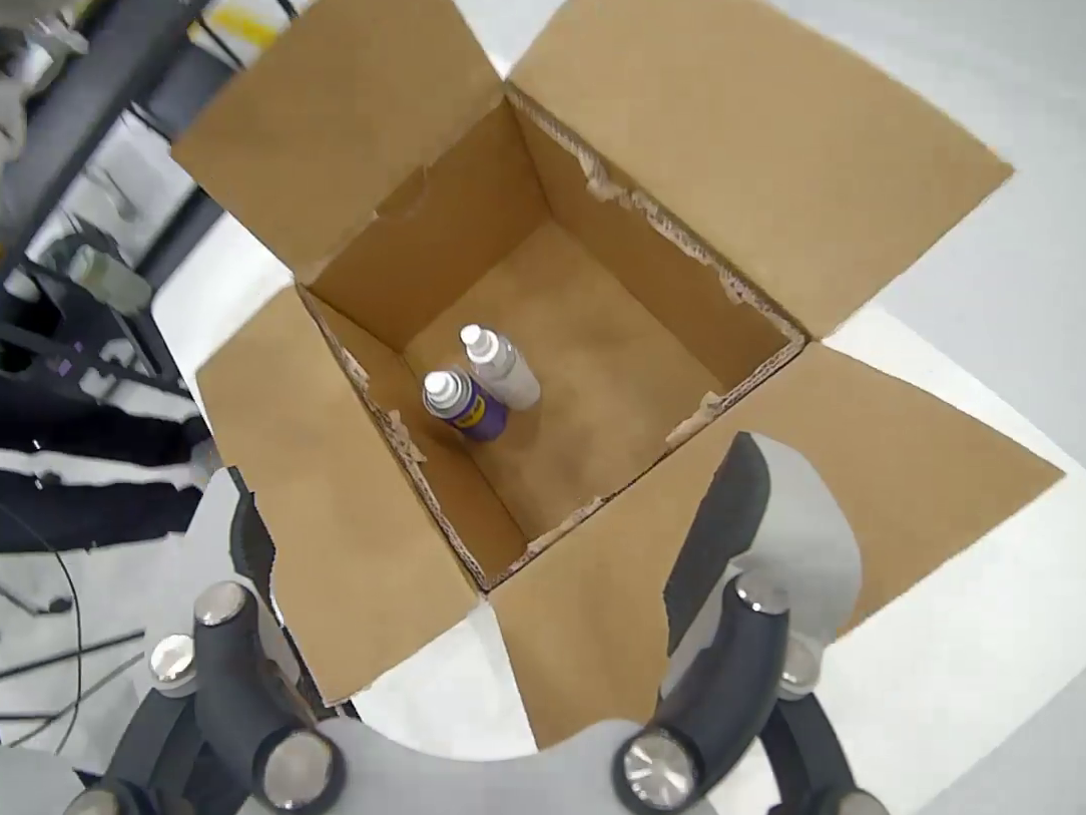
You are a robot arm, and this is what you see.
Operator: Which is farther away in this picture, the box seen at (687, 185) or the white bottle seen at (500, 369)?
Robot: From the camera's viewpoint, the farther of the box seen at (687, 185) and the white bottle seen at (500, 369) is the white bottle.
Operator: Exceeds 1.1 inches in width: the white bottle seen at (500, 369)? Yes or no?
Robot: Yes
Operator: Can the hand, opened 4 inches, get around the purple bottle seen at (456, 398)? Yes or no?
Robot: Yes
